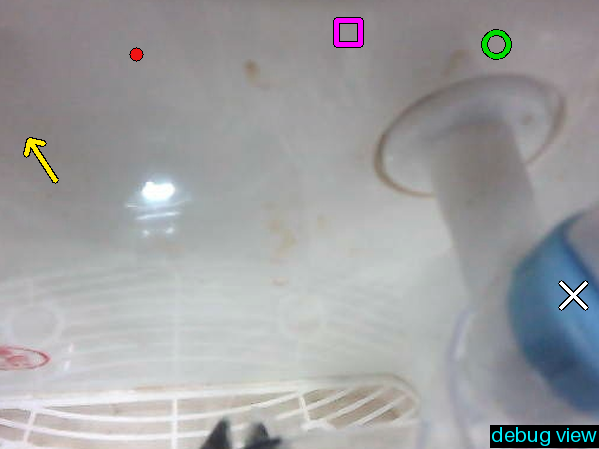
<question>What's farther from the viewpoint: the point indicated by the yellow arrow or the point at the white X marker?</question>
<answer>The point indicated by the yellow arrow.</answer>
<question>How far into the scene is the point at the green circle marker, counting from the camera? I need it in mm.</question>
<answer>Roughly 83mm.</answer>
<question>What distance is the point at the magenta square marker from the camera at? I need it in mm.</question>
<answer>Roughly 77mm.</answer>
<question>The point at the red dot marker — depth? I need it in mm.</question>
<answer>Roughly 76mm.</answer>
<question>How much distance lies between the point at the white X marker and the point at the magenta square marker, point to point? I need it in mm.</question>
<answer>Roughly 46mm.</answer>
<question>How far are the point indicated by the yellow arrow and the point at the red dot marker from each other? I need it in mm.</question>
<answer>Roughly 27mm.</answer>
